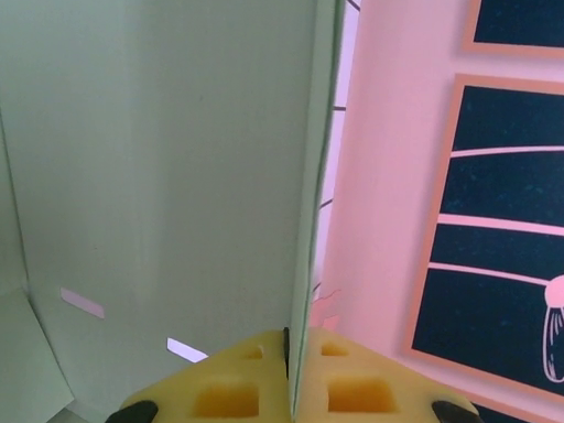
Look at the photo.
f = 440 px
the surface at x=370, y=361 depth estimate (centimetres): 7
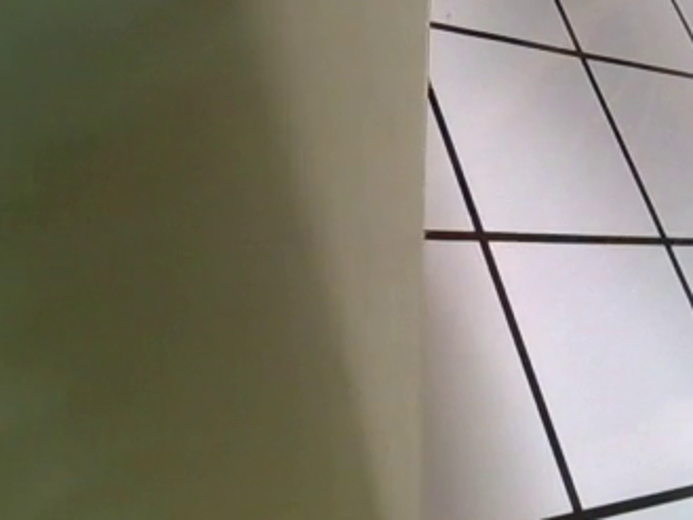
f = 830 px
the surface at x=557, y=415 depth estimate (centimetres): 27
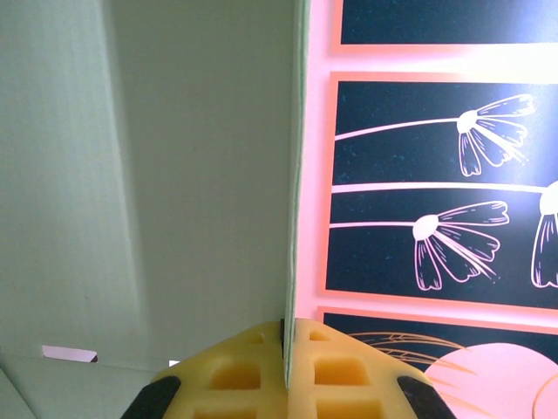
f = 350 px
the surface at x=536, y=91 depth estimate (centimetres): 41
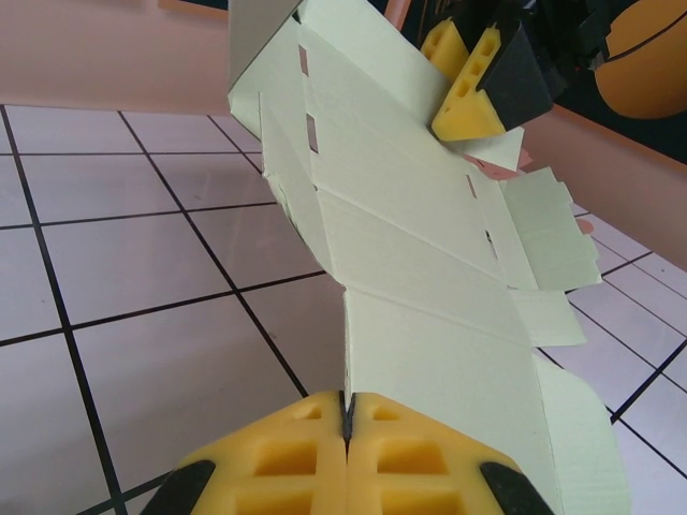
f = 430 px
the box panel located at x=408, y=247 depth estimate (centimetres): 18
